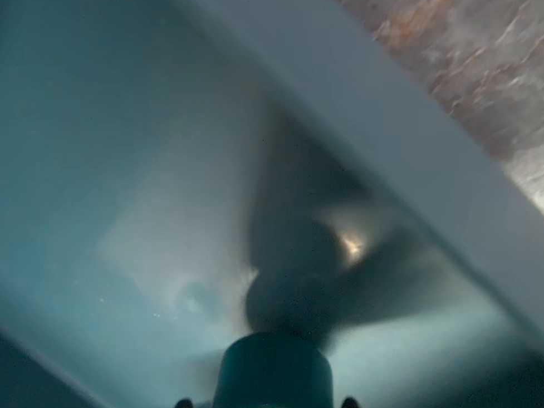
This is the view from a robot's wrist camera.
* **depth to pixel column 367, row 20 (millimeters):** 146
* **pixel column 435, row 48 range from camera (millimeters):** 143
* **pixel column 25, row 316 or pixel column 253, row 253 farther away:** pixel column 25, row 316
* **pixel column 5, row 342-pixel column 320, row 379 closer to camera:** pixel column 320, row 379
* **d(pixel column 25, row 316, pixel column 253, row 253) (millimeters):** 108
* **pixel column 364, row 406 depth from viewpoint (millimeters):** 126
